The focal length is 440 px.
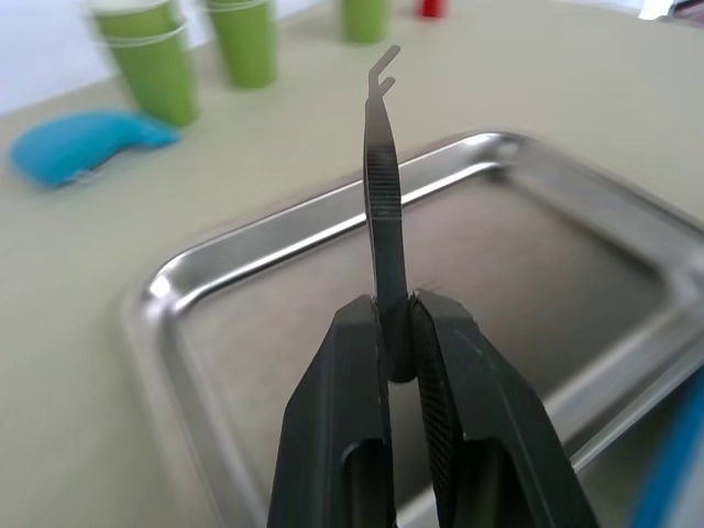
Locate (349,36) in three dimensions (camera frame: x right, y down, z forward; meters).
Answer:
(-0.004, -0.271, 0.515)

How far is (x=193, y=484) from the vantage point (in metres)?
0.165

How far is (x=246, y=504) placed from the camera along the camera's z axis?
0.163 m

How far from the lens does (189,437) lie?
0.180 m

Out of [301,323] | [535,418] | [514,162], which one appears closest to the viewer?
[535,418]

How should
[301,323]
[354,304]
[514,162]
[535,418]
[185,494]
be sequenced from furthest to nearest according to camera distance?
[514,162], [301,323], [185,494], [354,304], [535,418]

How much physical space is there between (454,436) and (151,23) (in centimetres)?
38.3

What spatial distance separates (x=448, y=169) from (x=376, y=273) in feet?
0.774

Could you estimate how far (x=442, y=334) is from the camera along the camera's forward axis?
2.96 inches

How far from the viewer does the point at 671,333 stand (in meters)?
0.209

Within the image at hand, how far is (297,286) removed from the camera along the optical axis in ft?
0.832

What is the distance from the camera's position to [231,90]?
1.484 ft

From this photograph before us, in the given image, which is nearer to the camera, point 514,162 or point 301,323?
point 301,323

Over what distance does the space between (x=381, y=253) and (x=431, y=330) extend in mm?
27

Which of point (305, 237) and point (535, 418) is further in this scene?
point (305, 237)

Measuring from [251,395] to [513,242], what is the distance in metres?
0.185

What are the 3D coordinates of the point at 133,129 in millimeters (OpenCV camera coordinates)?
(-181, -110, 352)

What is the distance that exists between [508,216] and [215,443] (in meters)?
0.228

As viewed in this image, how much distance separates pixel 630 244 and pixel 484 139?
0.122 m

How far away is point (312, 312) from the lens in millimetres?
241

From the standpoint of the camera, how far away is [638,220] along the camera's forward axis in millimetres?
272

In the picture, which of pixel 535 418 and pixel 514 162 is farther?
pixel 514 162

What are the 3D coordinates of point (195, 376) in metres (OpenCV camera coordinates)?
(-0.077, 0.056, 0.211)
